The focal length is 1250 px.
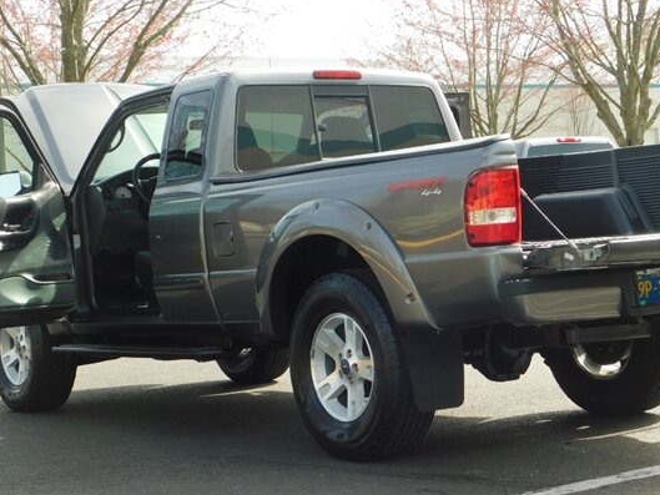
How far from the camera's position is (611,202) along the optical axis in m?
6.70

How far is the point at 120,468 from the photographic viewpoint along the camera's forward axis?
6.49 metres

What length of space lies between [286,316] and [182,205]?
102 cm

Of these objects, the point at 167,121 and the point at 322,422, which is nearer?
the point at 322,422

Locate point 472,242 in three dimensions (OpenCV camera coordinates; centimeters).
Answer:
(63, -2, 550)

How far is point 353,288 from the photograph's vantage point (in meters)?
6.12

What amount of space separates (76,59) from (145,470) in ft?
36.0

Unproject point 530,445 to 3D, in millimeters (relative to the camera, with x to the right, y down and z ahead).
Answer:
(1052, 1039, 6520)

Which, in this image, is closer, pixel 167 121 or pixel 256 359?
pixel 167 121

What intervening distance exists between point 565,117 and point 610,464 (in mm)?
33315

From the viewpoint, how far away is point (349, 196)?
6073 millimetres

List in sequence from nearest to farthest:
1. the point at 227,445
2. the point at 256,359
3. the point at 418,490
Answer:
1. the point at 418,490
2. the point at 227,445
3. the point at 256,359

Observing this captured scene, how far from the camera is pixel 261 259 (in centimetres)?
662

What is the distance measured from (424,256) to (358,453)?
3.66ft

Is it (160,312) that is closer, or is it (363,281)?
(363,281)

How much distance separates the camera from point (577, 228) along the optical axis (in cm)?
676

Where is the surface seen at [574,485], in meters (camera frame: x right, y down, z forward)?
(1.09, 1.06, 5.53)

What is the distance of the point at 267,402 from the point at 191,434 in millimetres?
1208

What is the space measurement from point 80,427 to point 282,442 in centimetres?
161

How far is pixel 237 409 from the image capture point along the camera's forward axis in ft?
27.4

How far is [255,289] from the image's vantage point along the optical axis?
6756mm

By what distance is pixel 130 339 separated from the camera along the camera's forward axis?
8064 mm

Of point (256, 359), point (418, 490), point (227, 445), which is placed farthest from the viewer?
point (256, 359)
